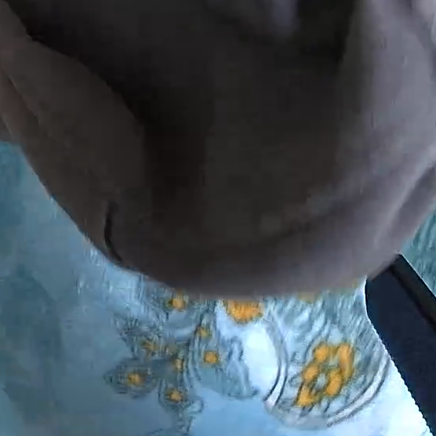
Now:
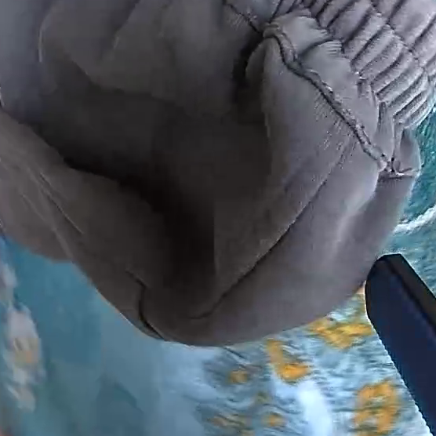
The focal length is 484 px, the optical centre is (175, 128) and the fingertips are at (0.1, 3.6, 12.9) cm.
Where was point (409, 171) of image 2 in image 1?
out of view
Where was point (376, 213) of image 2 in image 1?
[429, 182]
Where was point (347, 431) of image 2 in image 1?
[291, 385]
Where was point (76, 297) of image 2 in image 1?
[2, 178]
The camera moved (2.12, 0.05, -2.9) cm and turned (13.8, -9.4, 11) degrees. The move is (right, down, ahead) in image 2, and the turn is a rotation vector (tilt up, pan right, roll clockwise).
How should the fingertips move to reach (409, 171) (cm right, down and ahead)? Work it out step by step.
In image 1: out of view, so can't triangulate
Depth ~ 11.2 cm
Right of the camera ~ 5.9 cm
Down from the camera ~ 1.1 cm
Offset = (right, down, depth) - fingertips = (5.9, 1.1, 11.2) - (0.1, 3.6, 12.9) = (5.8, -2.5, -1.7) cm
Is that point where the fingertips would close? no
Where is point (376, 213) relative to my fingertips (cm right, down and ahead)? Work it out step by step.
In image 1: (429, 182)
Lens distortion: large, but it mostly cancels out here
With the camera's turn undone = (429, 182) rotated by (-13.8, 9.4, -11) degrees = (576, 251)
Parallax in x = 576 - 376 = 200 px
Pixels from centre = 576 - 175 = 401 px
Depth = (focal length * move right - pixels from centre * move ahead) / parallax = (484 * 2.12 - 401 * (-2.9)) / 200 = (1026.08 - (-1162.9)) / 200 = 2188.98 / 200 = 10.9 cm
Right of the camera ~ 4.9 cm
Down from the camera ~ 2.1 cm
Offset = (right, down, depth) - fingertips = (4.9, 2.1, 10.9) - (0.1, 3.6, 12.9) = (4.8, -1.5, -2.0) cm
Is that point where the fingertips would close? no
